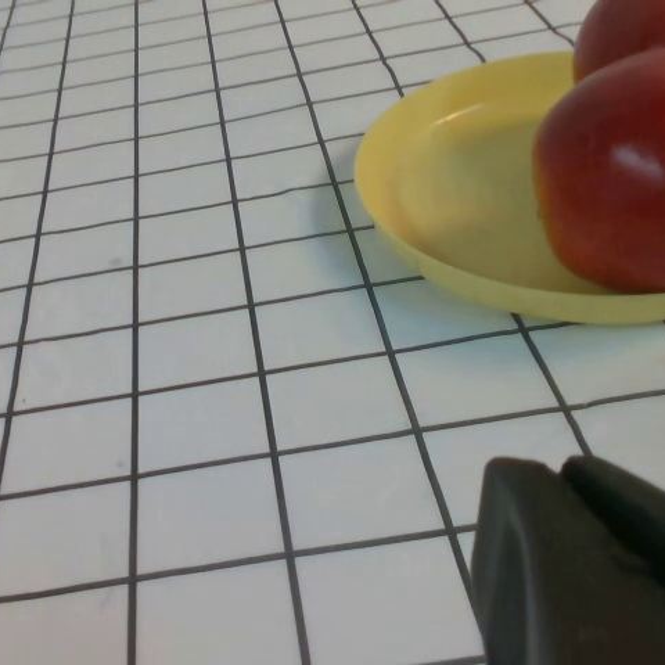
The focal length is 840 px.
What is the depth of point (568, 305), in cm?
29.1
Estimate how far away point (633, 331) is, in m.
0.302
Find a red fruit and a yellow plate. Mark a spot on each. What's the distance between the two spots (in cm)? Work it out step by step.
Red fruit: at (604, 144), depth ≈ 26.9 cm
Yellow plate: at (444, 162), depth ≈ 39.2 cm
Offset in the image plane ≈ 2.9 cm
Depth offset = 39.2 − 26.9 = 12.3 cm
Distance = √(offset in the image plane² + depth offset²) = √(2.9² + 12.3²) = 12.6 cm
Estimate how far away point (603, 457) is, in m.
0.265
